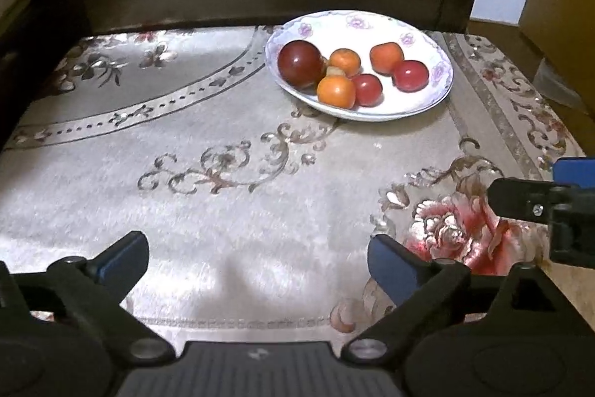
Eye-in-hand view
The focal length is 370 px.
<question>I'm trying to figure out if the orange at (335,91) or the white flowered plate at (330,30) is closer to the camera. Which? Answer in a sentence.</question>
<answer>Looking at the orange at (335,91) and the white flowered plate at (330,30), what sits nearer the lens is the orange.</answer>
<question>Jaw opening for the orange at (335,91)? A rough figure will do. Answer in a sentence.</question>
<answer>The span of the orange at (335,91) from edge to edge is 32 mm.</answer>
<question>Teleop here, how wide is the dark red round fruit at (299,61) so I can set the jaws? A rough figure will do. Answer in a sentence.</question>
<answer>Edge to edge, the dark red round fruit at (299,61) spans 39 mm.</answer>
<question>What distance is the dark red round fruit at (299,61) from the camera at? A rough figure will do. Answer in a sentence.</question>
<answer>The distance from the camera to the dark red round fruit at (299,61) comes out to 299 mm.</answer>
